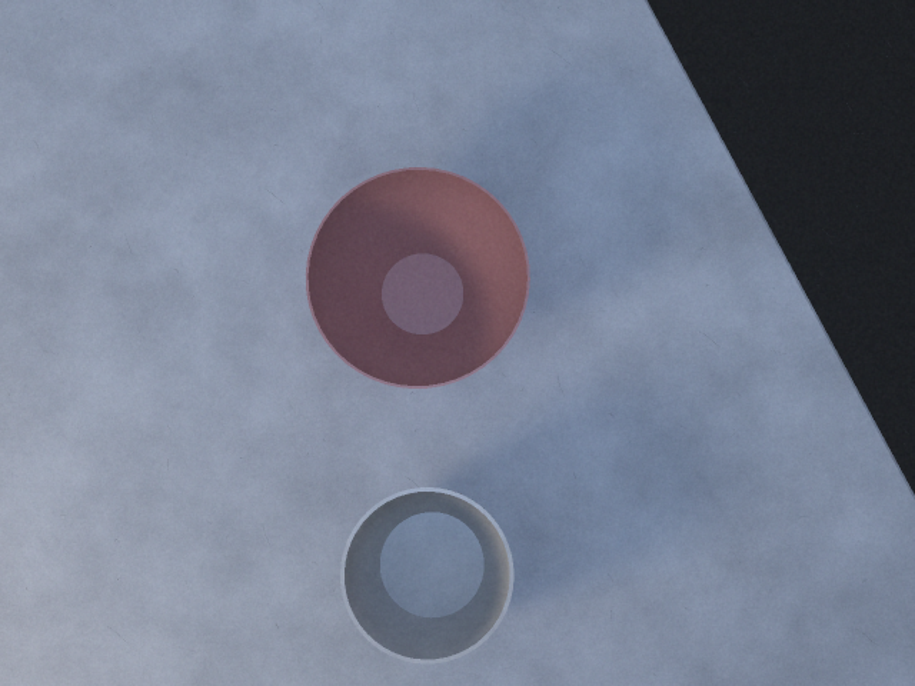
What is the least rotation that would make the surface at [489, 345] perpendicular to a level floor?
about 25 deg
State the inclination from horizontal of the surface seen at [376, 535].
about 71 deg
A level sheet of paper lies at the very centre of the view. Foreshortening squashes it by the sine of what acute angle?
about 83 deg
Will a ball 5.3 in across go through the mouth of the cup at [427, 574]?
no
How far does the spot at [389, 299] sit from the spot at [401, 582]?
about 6.3 in
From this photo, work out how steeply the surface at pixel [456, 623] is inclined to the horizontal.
about 70 deg
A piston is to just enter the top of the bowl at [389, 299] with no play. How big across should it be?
about 4.5 in
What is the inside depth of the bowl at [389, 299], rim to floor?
about 2.3 in
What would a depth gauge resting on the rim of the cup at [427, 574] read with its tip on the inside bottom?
about 2.7 in
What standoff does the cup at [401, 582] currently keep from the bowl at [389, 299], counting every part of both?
about 2.0 in
